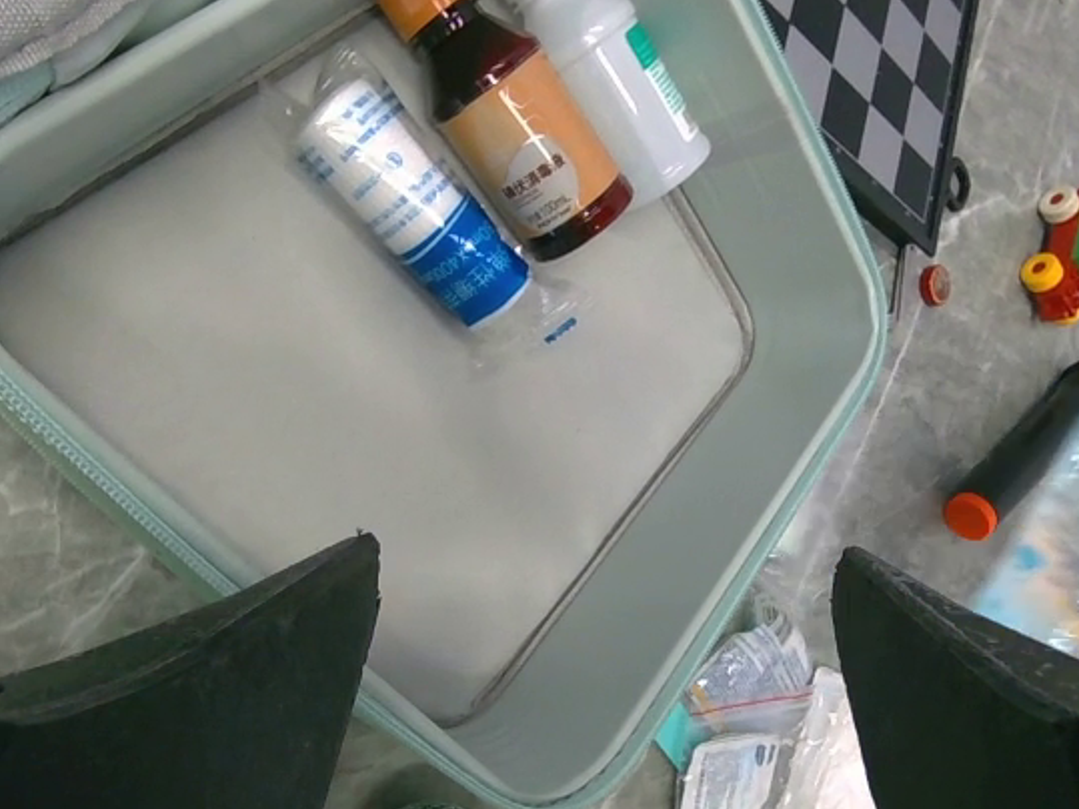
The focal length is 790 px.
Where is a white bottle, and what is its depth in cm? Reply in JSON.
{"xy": [589, 31], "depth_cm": 27.2}
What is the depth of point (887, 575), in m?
0.122
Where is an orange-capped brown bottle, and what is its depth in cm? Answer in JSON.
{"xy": [505, 111], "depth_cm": 25.3}
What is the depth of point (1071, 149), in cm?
64.6
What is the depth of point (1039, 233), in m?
0.612
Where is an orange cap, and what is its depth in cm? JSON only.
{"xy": [971, 519], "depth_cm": 51.2}
